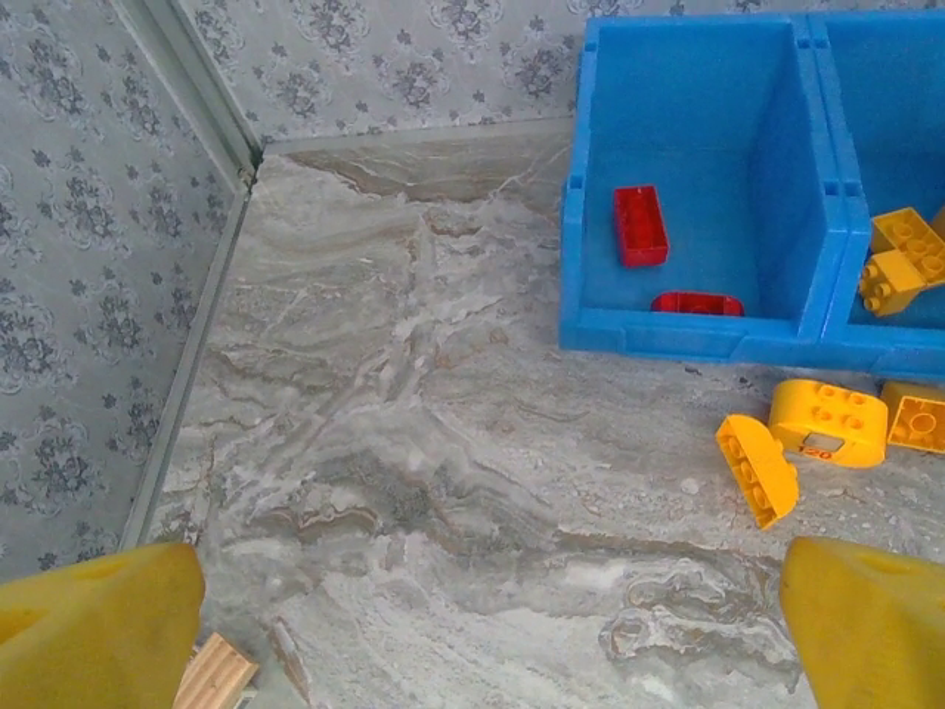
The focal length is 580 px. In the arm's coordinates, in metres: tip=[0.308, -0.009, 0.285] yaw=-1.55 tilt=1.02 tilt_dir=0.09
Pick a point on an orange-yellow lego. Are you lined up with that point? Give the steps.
Orange-yellow lego: at (765, 479)
Where the gripper would land if lowered straight down: (542, 681)
Gap right in the image: about 0.132 m
Gap up in the image: about 0.098 m
Image right, in the arm's axes = (cos(yaw), sin(yaw)) = (cos(-1.55), sin(-1.55)) = (0.021, -1.000)
Image up, in the arm's axes = (-sin(yaw), cos(yaw)) = (1.000, 0.021)
Move = gap right * image right + gap up * image up = 0.132 * (0.021, -1.000) + 0.098 * (1.000, 0.021) = (0.101, -0.130) m
Goal = tip + move = (0.308, -0.009) + (0.101, -0.130) = (0.409, -0.139) m
Distance to move = sqrt(0.101^2 + (-0.130)^2) = 0.165 m
Lined up (within 0.02 m)? 0.165 >= 0.02, so no
